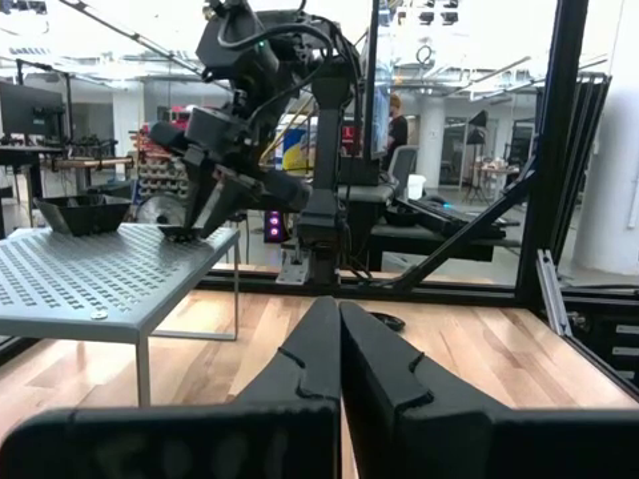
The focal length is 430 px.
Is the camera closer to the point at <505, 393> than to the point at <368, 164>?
Yep
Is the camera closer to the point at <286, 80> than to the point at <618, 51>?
Yep
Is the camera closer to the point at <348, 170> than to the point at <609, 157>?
Yep
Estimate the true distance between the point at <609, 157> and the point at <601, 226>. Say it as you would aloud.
Fifty-six centimetres
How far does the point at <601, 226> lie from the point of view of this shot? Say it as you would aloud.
Three hundred sixty-two centimetres
